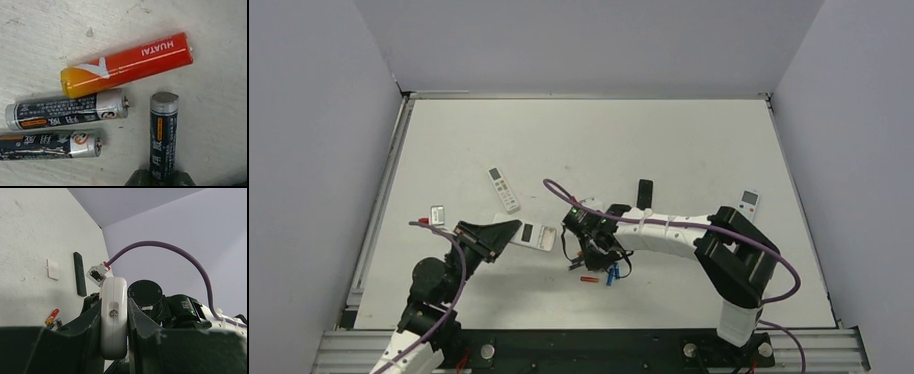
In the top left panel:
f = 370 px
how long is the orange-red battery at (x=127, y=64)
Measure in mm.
About 43 mm.
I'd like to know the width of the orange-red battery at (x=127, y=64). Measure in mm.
About 10 mm.
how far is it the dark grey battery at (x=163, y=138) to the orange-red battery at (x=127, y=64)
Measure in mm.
About 30 mm.
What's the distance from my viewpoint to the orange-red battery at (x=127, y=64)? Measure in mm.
About 115 mm.
